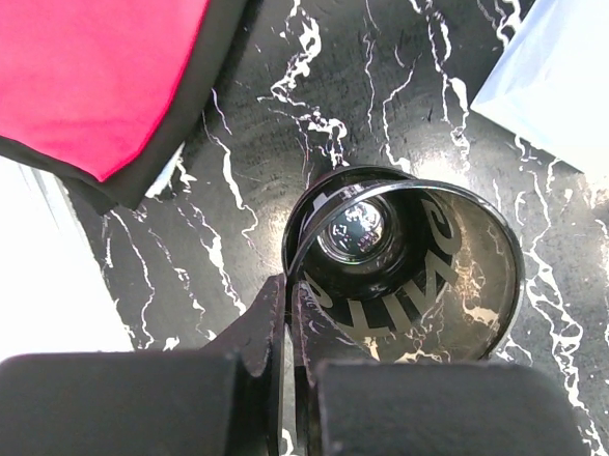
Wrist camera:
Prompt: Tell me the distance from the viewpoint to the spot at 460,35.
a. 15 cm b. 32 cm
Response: b.

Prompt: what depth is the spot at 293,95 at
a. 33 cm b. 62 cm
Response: a.

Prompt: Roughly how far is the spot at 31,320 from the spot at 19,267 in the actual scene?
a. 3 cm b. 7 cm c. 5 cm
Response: c.

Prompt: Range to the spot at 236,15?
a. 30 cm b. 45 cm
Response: a.

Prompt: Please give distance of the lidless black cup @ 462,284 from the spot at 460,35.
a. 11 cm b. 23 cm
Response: b.

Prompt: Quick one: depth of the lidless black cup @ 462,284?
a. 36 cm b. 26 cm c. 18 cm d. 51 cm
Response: c.

